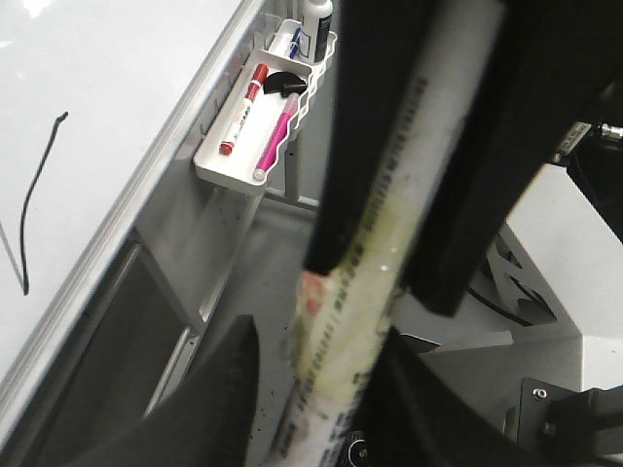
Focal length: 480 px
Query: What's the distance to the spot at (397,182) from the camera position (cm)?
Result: The spot at (397,182) sits about 7.4 cm away.
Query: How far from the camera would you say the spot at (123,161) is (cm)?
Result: Its depth is about 33.2 cm.
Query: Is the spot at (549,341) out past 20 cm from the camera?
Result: Yep
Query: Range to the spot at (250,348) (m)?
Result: I'd estimate 0.095 m.
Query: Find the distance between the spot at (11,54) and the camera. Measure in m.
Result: Around 0.280 m.
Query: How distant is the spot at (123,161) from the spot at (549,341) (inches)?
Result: My estimate is 20.0 in.
